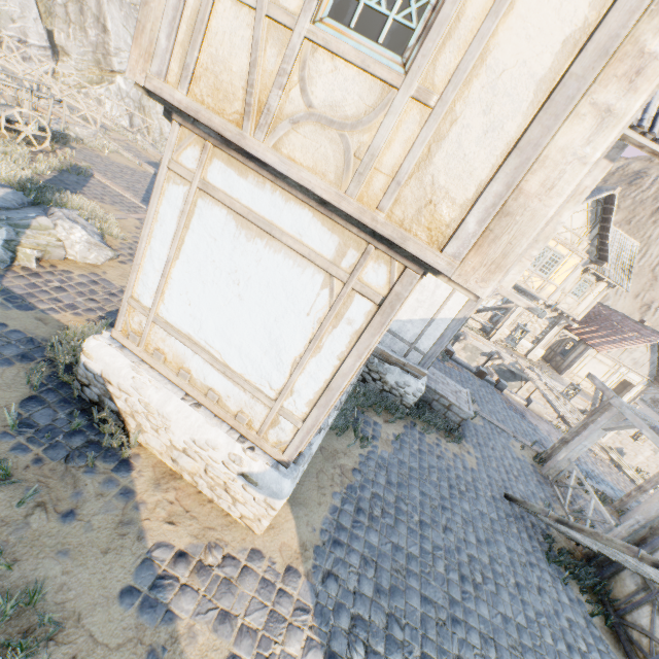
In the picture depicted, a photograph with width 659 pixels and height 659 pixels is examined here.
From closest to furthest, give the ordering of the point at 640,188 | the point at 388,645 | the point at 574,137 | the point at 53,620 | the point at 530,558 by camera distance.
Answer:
the point at 574,137
the point at 53,620
the point at 388,645
the point at 530,558
the point at 640,188

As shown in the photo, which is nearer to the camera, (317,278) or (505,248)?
(505,248)

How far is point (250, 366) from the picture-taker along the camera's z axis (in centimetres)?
396

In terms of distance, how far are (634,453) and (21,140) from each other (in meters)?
36.9

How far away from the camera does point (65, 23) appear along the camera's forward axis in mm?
26766

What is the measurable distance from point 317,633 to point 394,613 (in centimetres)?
122

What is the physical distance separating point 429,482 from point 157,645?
5.41m

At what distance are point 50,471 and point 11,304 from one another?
329 cm

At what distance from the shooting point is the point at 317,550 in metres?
4.56

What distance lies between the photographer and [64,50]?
2712 centimetres

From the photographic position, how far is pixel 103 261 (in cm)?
751

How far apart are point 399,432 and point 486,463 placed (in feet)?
10.4

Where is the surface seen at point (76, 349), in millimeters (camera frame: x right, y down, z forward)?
(-3902, 310, 5086)

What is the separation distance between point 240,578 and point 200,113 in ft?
16.3

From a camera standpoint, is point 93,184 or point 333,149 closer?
point 333,149

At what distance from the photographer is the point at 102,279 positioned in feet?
23.2

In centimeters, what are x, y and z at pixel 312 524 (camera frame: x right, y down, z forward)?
(-25, 287, 484)

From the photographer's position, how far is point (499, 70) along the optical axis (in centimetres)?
234

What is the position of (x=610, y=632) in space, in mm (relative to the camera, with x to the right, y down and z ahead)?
(5126, 5540, 6020)

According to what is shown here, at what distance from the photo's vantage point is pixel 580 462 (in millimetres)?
12258

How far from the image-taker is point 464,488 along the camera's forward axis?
7.41 meters

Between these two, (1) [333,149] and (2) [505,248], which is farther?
(1) [333,149]

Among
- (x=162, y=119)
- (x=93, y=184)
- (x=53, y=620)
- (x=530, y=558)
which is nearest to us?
(x=53, y=620)
